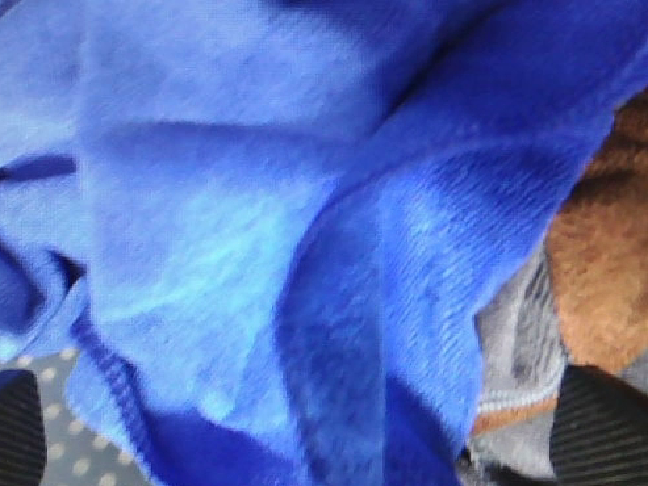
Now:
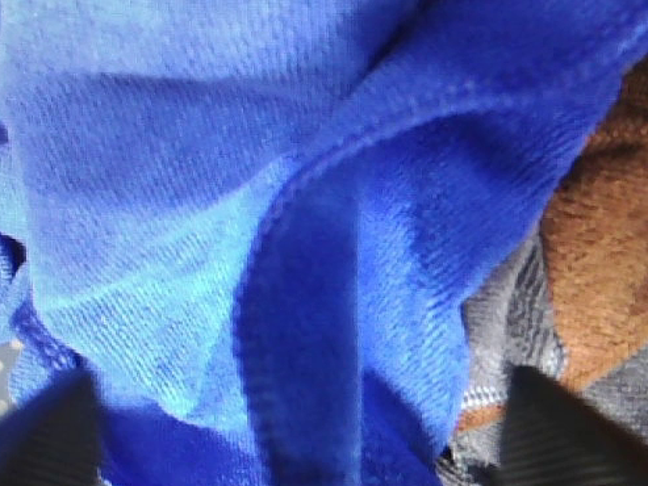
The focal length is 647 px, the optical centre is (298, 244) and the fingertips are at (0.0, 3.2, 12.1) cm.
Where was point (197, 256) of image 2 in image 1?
[235, 273]
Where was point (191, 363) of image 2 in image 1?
[228, 370]
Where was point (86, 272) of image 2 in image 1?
[139, 288]
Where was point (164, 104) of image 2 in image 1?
[213, 144]
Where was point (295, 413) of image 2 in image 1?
[328, 408]
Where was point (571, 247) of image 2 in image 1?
[573, 264]
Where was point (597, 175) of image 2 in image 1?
[594, 199]
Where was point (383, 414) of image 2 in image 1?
[405, 416]
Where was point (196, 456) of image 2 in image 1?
[232, 457]
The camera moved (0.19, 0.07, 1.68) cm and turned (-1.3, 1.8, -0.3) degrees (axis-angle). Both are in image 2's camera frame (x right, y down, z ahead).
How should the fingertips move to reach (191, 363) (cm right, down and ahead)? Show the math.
Same point in image 1: (228, 370)
Lens distortion: small
With the camera's turn undone = (228, 370) rotated by (1.3, -1.8, 0.3) degrees = (207, 355)
Disparity in x = 207 − 191 = 16 px
Pixels from centre = 207 − 298 = -91 px
Depth = (focal length × move right − pixels from centre × move ahead) ÷ disparity = (647 × 0.19 − (-91) × 1.68) ÷ 16 = (122.93 − (-152.88)) ÷ 16 = 275.81 ÷ 16 = 17.2 cm
Right of the camera = (x − centre x) × depth ÷ focal length = (191 − 298) × 17.2 ÷ 647 = -2.8 cm
Down from the camera = (y − centre y) × depth ÷ focal length = (363 − 244) × 17.2 ÷ 647 = 3.2 cm
From the fingertips = (right, down, depth) − fingertips = (-2.8, 3.2, 17.2) − (0.0, 3.2, 12.1) = (-2.8, 0.0, 5.1) cm
Would closing now pinch that exact spot? no
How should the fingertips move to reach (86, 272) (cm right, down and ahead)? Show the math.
Same point in image 1: (139, 288)
Lens distortion: small
With the camera's turn undone = (139, 288) rotated by (1.3, -1.8, 0.3) degrees = (117, 273)
Disparity in x = 117 − 86 = 31 px
Pixels from centre = 117 − 298 = -181 px
Depth = (focal length × move right − pixels from centre × move ahead) ÷ disparity = (647 × 0.19 − (-181) × 1.68) ÷ 31 = (122.93 − (-304.08)) ÷ 31 = 427.01 ÷ 31 = 13.8 cm
Right of the camera = (x − centre x) × depth ÷ focal length = (86 − 298) × 13.8 ÷ 647 = -4.5 cm
Down from the camera = (y − centre y) × depth ÷ focal length = (272 − 244) × 13.8 ÷ 647 = 0.6 cm
From the fingertips = (right, down, depth) − fingertips = (-4.5, 0.6, 13.8) − (0.0, 3.2, 12.1) = (-4.5, -2.6, 1.7) cm
Would closing now pinch that exact spot? no
